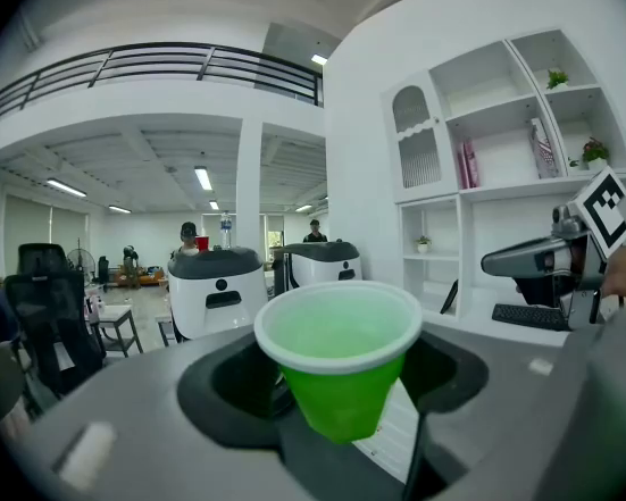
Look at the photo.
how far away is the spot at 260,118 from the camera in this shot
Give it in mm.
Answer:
I'd say 1468mm.
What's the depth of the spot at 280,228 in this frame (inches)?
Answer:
Roughly 180.7in from the viewpoint.
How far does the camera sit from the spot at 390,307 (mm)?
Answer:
It's roughly 97mm from the lens.
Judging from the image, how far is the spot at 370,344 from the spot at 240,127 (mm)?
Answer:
Around 2144mm, point to point.
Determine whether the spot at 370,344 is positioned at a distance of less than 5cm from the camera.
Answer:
No
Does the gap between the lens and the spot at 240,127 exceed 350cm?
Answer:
No
